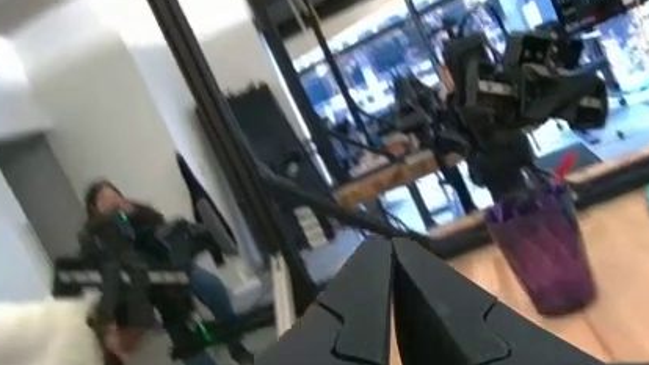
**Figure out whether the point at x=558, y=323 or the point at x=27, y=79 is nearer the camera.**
The point at x=558, y=323.

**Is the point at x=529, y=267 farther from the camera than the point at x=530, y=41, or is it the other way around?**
The point at x=530, y=41.

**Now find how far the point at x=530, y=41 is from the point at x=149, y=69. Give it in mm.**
4157 mm.

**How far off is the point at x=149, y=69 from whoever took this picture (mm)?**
4307 mm.

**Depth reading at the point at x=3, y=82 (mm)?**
4321 mm.

